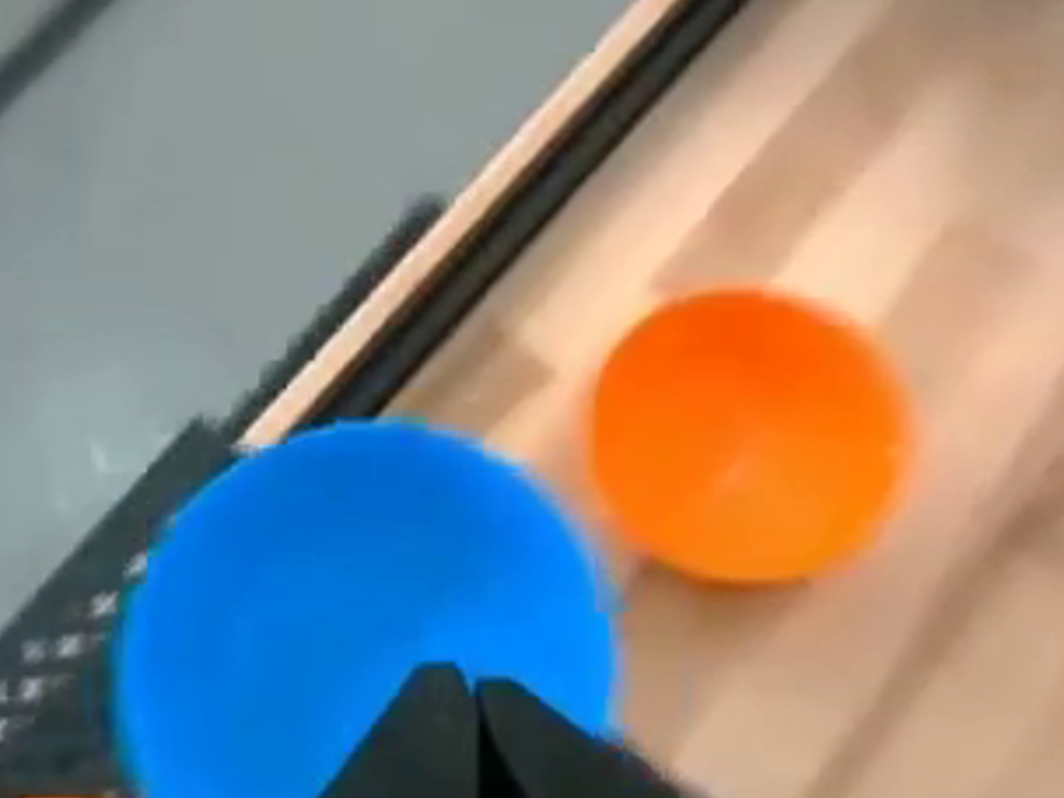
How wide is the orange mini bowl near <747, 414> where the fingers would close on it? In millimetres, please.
Roughly 116 mm.
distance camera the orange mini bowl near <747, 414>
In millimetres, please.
467 mm.
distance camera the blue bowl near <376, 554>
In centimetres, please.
About 31.7 cm.
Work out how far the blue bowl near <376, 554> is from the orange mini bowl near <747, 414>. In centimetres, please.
I get 22.0 cm.
